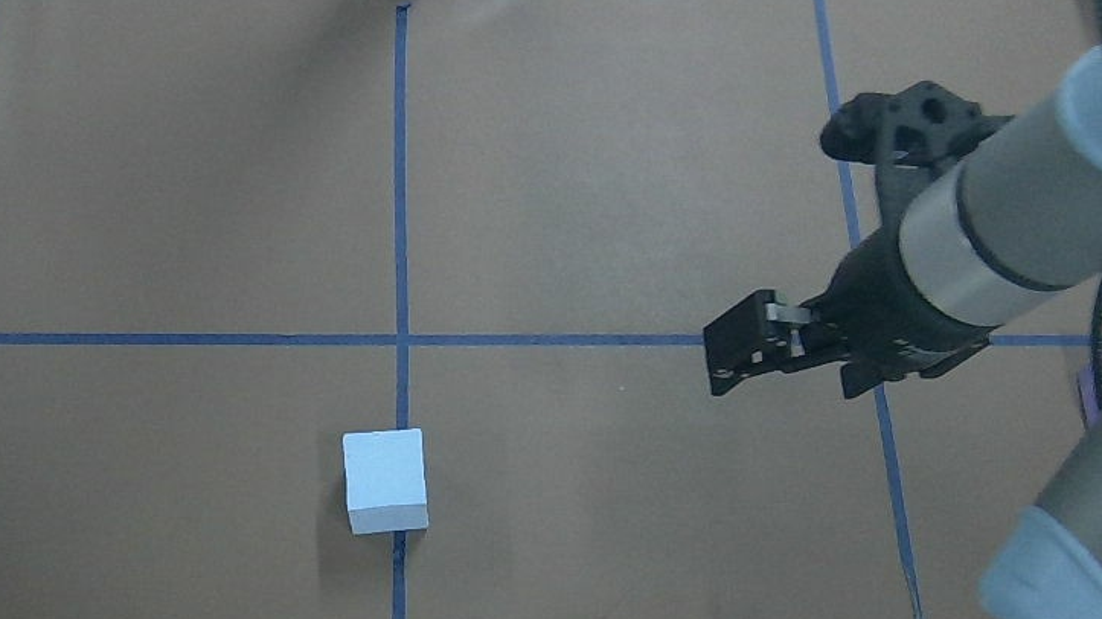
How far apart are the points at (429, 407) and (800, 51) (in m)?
0.516
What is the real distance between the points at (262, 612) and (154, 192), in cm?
39.4
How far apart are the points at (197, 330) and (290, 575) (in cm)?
23.1
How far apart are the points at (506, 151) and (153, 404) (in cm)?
39.3
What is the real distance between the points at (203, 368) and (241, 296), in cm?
7.3
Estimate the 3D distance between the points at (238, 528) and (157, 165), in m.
0.353
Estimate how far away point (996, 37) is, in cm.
102.2
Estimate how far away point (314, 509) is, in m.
0.848
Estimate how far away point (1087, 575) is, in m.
0.829
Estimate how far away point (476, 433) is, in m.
0.868
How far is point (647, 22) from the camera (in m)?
1.027
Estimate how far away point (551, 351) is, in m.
0.897
